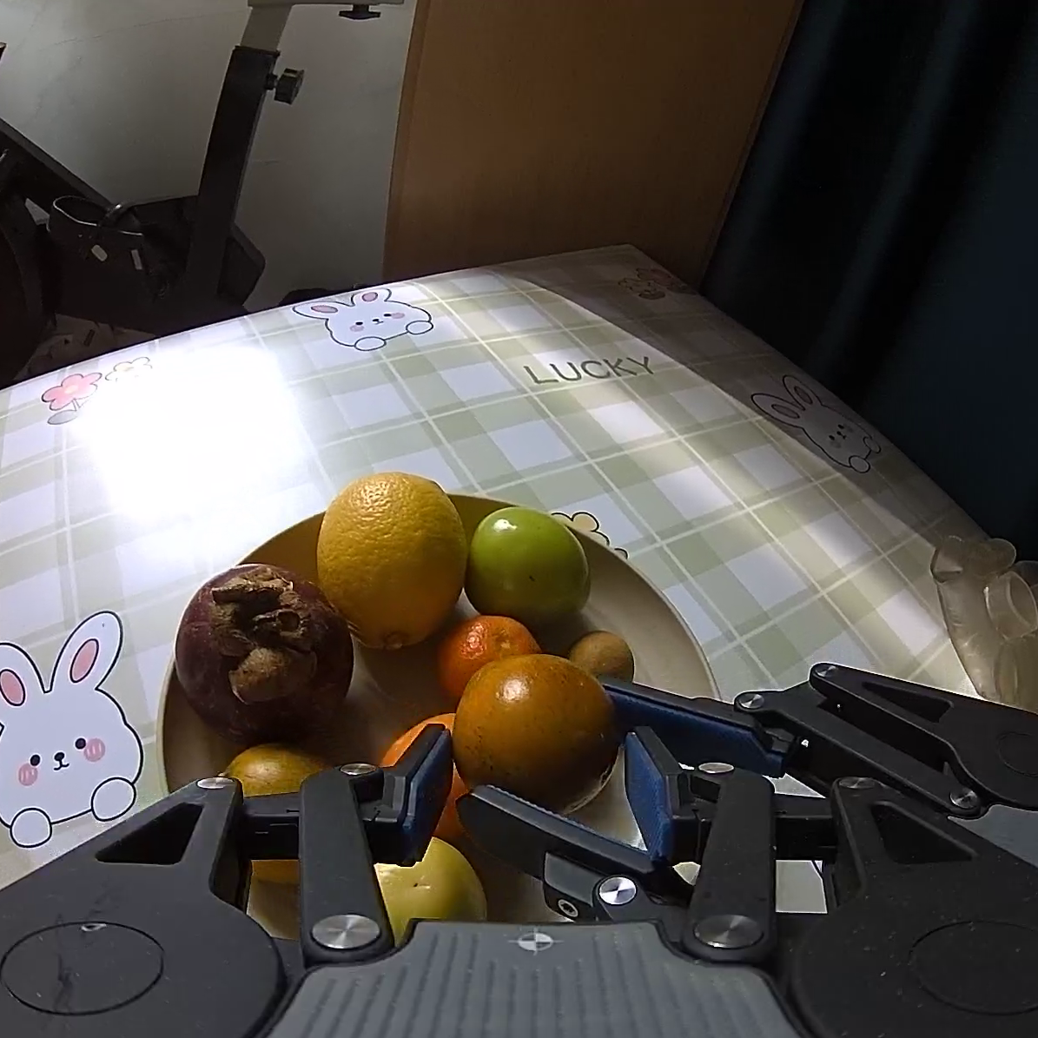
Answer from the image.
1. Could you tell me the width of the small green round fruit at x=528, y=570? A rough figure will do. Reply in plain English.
Somewhere near 5 centimetres.
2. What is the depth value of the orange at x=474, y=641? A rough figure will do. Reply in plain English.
It's roughly 22 centimetres from the lens.
